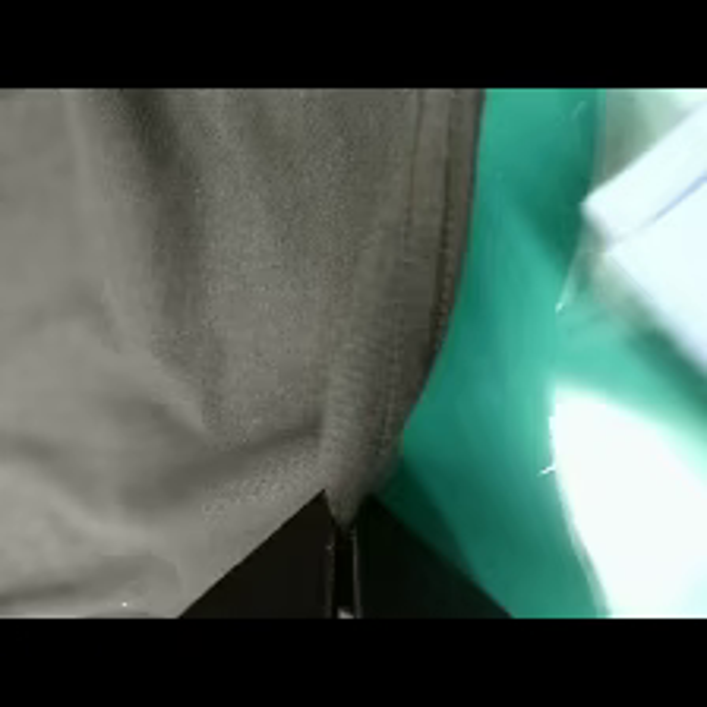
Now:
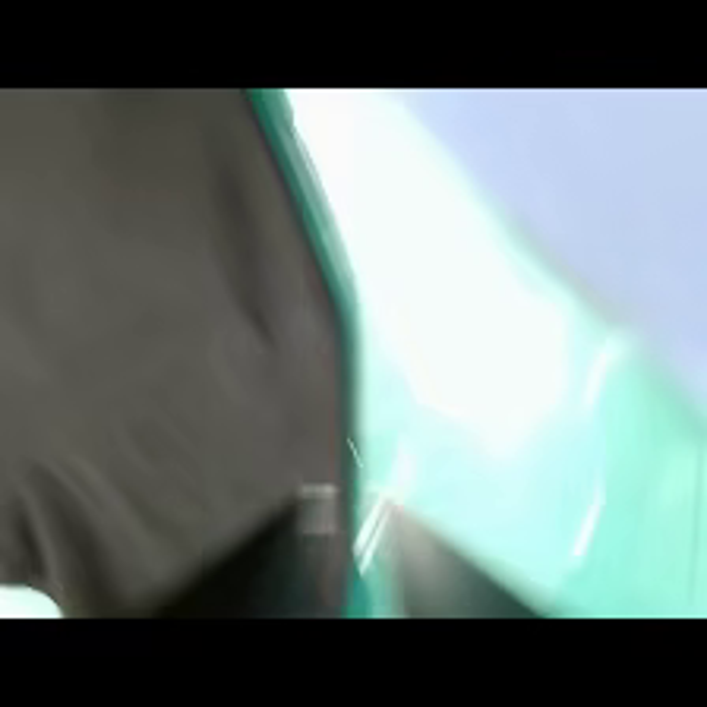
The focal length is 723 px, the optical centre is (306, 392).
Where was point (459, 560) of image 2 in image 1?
on the gripper
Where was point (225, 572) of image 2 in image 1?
on the gripper
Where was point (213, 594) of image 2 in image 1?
on the gripper
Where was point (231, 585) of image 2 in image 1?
on the gripper
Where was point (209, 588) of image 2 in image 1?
on the gripper
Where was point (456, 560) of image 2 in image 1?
on the gripper
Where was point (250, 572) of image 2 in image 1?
on the gripper
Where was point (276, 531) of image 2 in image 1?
on the gripper
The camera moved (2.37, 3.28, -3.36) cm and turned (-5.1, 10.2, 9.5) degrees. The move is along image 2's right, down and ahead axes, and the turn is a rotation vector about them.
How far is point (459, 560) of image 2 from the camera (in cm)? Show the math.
Match in image 1: it moves with the camera, so can't triangulate
Estimated depth ≈ 12.3 cm
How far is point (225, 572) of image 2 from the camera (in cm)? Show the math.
Match in image 1: it moves with the camera, so can't triangulate
Estimated depth ≈ 11.9 cm
